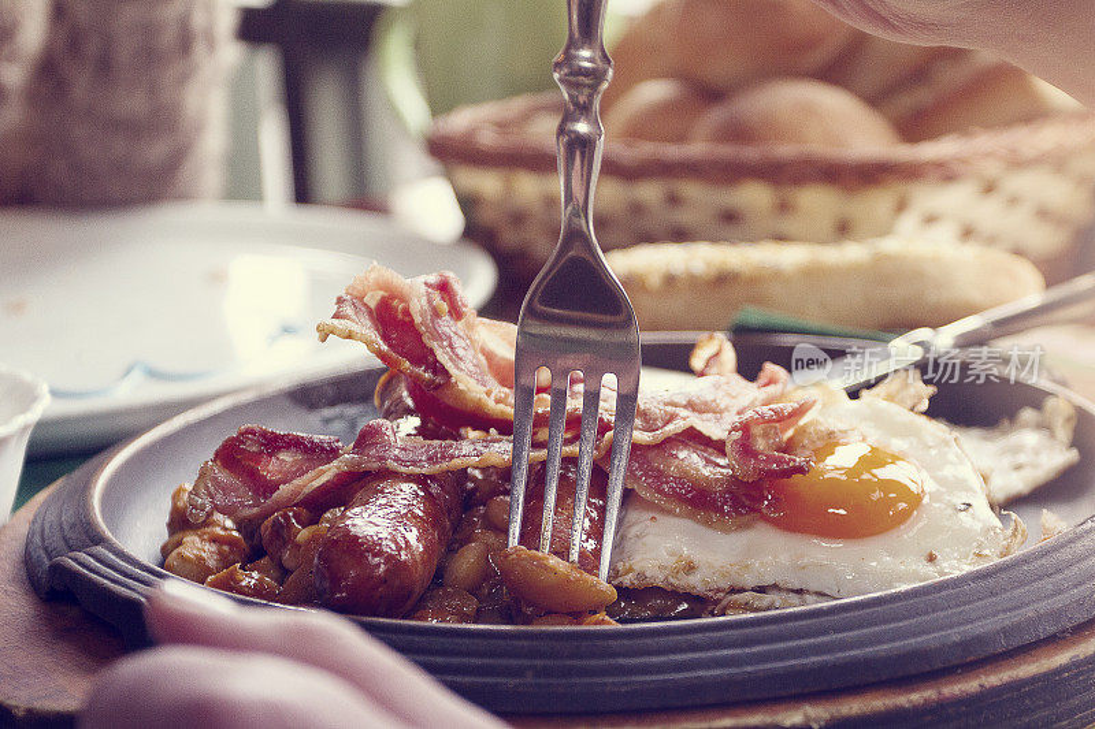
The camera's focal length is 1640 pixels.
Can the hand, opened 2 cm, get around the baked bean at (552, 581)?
yes
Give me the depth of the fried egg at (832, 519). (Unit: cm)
34 cm or so.
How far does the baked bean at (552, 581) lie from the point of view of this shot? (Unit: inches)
I'd estimate 12 in.
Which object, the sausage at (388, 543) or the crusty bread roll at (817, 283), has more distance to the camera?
That would be the crusty bread roll.
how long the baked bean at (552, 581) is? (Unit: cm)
close to 2 cm
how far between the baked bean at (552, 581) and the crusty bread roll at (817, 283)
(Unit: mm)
They're about 274 mm apart.
